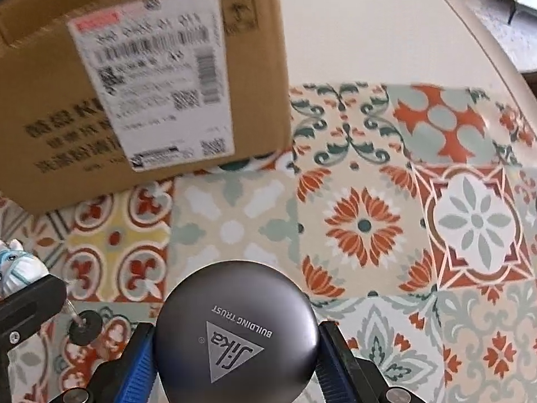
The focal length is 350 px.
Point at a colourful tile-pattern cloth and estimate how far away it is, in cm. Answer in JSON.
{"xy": [427, 221], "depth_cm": 21.9}
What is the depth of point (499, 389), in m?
0.166
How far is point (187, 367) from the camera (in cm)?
10.0
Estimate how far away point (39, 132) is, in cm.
18.7
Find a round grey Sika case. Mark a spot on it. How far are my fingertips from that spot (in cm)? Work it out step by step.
Where the fingertips would meet: at (239, 337), depth ~ 12.9 cm
Round grey Sika case: at (236, 350), depth ~ 9.9 cm
Ahead = object depth - fingertip depth = 9.9 - 12.9 = -3.0 cm
Right of the fingertips ~ -0.1 cm
Down from the fingertips ~ -0.4 cm
Distance = sqrt(ahead**2 + right**2 + down**2) = sqrt((-3.0)**2 + (-0.1)**2 + (-0.4)**2) = 3.0 cm
